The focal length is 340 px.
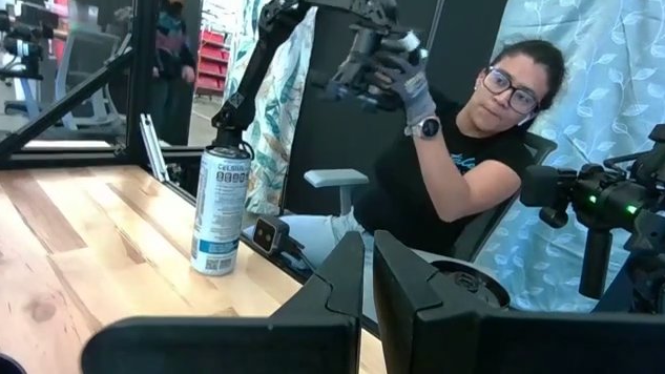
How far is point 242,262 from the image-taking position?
0.477 m

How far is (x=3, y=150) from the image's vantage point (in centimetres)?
57.9

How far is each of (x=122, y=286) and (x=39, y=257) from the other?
4.23 inches

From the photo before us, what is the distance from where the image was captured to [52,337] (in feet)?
0.968

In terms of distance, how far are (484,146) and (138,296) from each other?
66.8 cm

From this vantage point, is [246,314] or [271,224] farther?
[271,224]

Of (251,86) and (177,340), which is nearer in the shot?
(177,340)

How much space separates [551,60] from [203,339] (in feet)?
2.480

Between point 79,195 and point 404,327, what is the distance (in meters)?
0.643

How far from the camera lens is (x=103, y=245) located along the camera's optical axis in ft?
1.442

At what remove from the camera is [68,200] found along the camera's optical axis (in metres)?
0.528

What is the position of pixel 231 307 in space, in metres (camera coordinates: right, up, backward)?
(-0.115, -0.137, -0.386)

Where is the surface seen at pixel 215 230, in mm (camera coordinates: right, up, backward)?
(-141, -53, -412)

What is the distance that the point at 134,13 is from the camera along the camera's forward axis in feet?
2.046

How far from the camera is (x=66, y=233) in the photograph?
444 millimetres

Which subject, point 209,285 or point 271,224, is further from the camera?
point 271,224

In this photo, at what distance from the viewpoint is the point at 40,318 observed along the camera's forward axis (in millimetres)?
311

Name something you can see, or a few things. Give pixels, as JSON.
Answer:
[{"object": "person", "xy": [457, 156]}]
